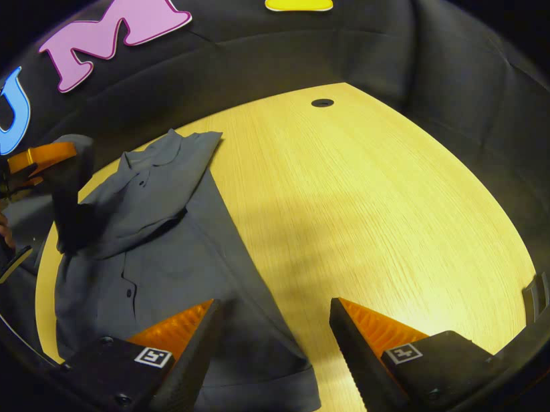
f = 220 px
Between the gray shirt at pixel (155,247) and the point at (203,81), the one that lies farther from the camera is the point at (203,81).
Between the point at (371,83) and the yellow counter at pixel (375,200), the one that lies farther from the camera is the point at (371,83).
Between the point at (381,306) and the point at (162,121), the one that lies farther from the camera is the point at (162,121).
